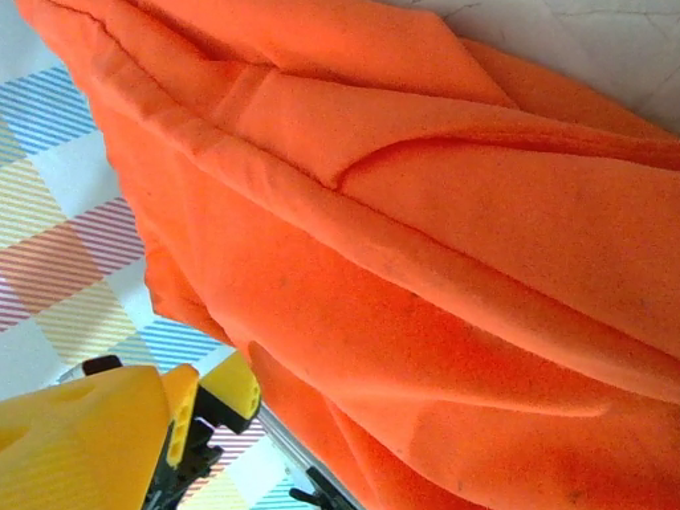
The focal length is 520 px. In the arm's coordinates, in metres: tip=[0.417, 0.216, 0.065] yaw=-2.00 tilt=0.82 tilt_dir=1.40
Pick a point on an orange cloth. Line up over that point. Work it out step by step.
Orange cloth: at (476, 276)
Spot straight below the gripper: (483, 338)
Offset right in the picture ≈ -0.005 m
Offset up in the picture ≈ 0.012 m
Picture right, in the arm's axes = (cos(yaw), sin(yaw)) = (cos(-2.00), sin(-2.00)) = (-0.416, -0.909)
Picture up, in the arm's axes = (-sin(yaw), cos(yaw)) = (0.909, -0.416)
Move = offset right * picture right + offset up * picture up = -0.005 * (-0.416, -0.909) + 0.012 * (0.909, -0.416) = (0.013, 0.000) m
New position = tip + move = (0.417, 0.216) + (0.013, 0.000) = (0.430, 0.216) m
Distance to move = sqrt(0.013^2 + 0.000^2) = 0.013 m
Lined up before the move (within 0.02 m)? 0.013 < 0.02, so yes
